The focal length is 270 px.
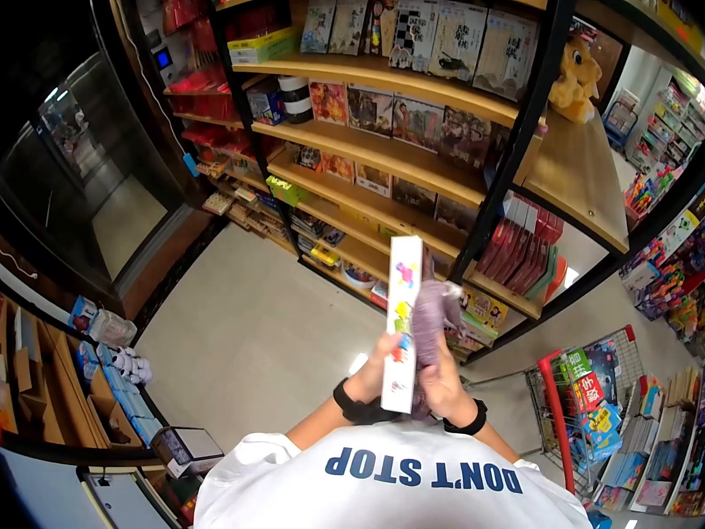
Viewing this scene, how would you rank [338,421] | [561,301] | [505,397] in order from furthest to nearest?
[505,397]
[561,301]
[338,421]

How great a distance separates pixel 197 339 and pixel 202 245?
0.77 metres

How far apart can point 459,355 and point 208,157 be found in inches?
72.83

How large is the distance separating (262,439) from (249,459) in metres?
0.05

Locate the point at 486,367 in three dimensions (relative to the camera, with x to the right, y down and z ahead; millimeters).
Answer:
(760, 584, 1331)

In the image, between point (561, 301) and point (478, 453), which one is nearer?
point (478, 453)

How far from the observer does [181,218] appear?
2.00 m

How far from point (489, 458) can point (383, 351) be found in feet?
0.60

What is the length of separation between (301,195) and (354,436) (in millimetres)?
1039

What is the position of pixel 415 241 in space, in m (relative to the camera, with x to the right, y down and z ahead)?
(0.072, -0.026, 0.305)

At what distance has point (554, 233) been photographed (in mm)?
640

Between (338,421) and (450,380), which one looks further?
(338,421)

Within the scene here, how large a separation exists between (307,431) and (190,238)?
6.671 feet

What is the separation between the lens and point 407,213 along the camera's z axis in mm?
887

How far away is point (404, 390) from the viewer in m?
0.27

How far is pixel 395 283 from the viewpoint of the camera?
304 millimetres

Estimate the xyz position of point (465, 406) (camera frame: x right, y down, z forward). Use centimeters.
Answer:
(14.4, 18.3, 29.3)

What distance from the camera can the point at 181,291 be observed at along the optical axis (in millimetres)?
1595

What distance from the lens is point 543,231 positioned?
0.66 metres

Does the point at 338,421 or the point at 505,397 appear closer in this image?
the point at 338,421

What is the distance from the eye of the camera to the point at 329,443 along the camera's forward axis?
253 millimetres

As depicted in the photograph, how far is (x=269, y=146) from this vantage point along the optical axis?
108.4 cm

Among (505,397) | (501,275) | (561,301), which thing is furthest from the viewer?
(505,397)
